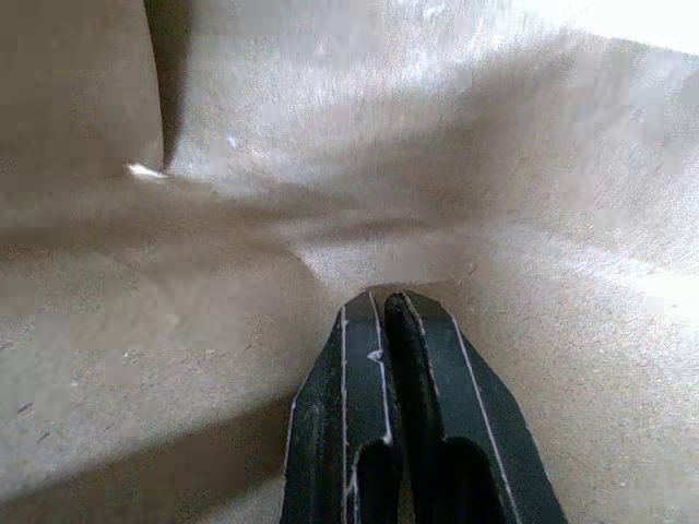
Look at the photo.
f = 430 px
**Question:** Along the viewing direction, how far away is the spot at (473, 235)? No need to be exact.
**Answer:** 0.11 m

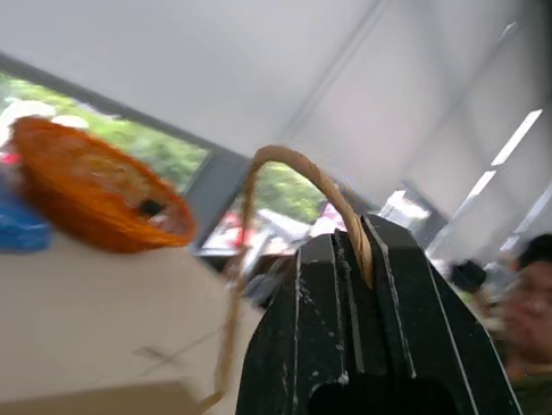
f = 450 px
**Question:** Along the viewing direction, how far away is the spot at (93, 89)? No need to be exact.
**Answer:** 0.89 m

